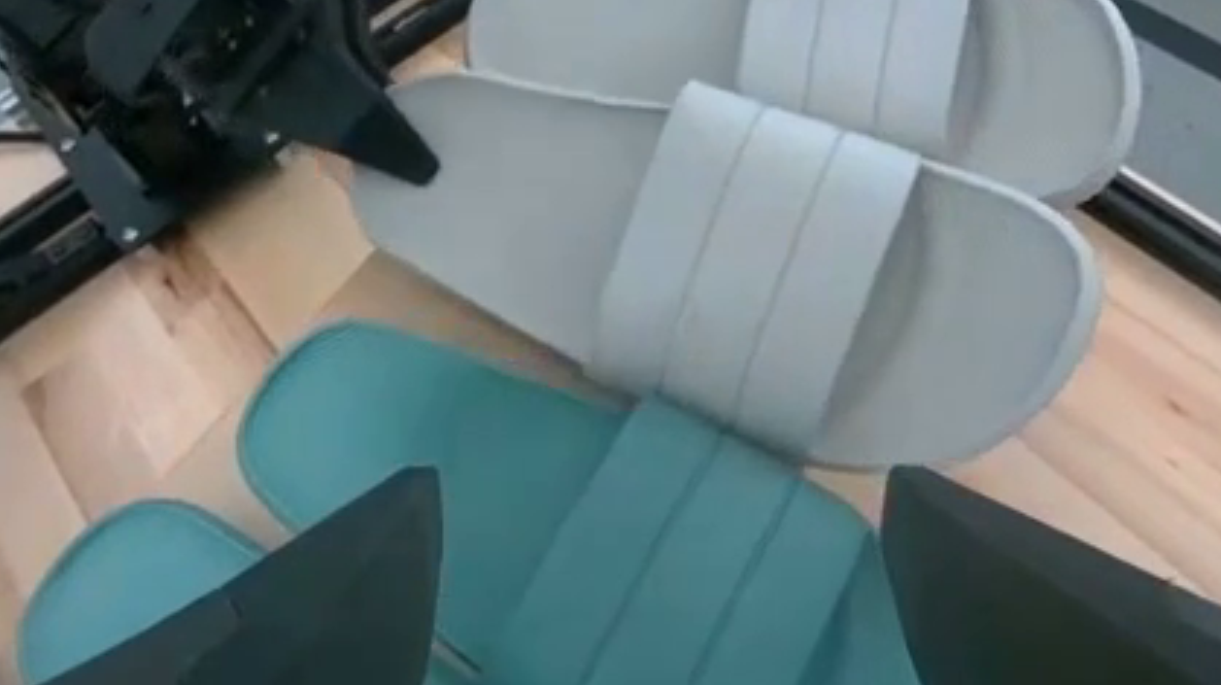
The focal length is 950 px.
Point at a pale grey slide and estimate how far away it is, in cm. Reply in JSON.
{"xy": [785, 275], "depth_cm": 27.8}
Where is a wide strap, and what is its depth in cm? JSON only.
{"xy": [849, 56], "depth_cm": 31.4}
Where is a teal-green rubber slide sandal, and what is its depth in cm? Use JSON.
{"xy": [668, 622], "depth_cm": 25.2}
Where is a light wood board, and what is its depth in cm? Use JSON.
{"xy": [1207, 459], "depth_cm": 44.7}
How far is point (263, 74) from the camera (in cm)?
32.9
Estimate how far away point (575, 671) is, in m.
0.245
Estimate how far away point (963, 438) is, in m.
0.279
